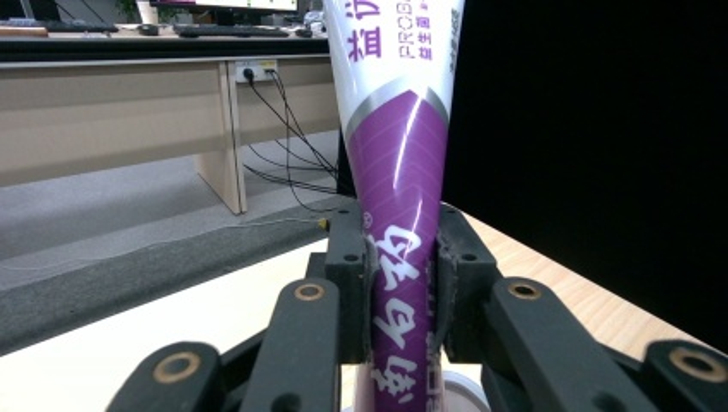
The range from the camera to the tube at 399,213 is 8.5 cm.
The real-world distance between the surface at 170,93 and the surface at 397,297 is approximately 147.4 cm.
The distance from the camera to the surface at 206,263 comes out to 139.9 cm.
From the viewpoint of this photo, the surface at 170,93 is 131.4 cm away.
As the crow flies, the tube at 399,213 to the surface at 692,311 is 97.9 cm.
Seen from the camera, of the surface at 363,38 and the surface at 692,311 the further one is the surface at 692,311.
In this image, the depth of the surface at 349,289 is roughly 7.5 cm.
